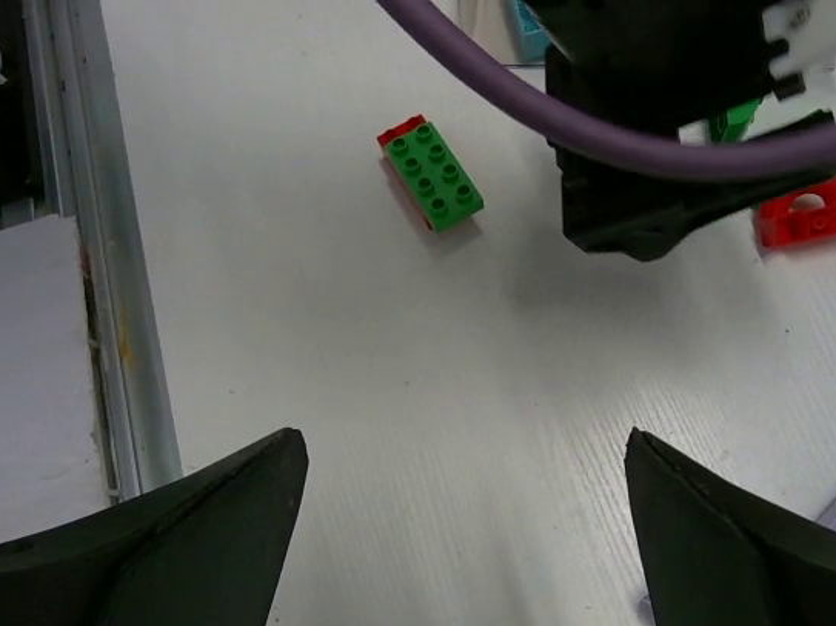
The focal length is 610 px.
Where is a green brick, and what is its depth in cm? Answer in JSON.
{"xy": [447, 196], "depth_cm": 33.6}
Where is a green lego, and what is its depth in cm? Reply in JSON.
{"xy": [727, 129], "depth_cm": 33.7}
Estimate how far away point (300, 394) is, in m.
0.34
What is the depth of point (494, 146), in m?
0.38
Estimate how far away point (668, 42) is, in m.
0.19
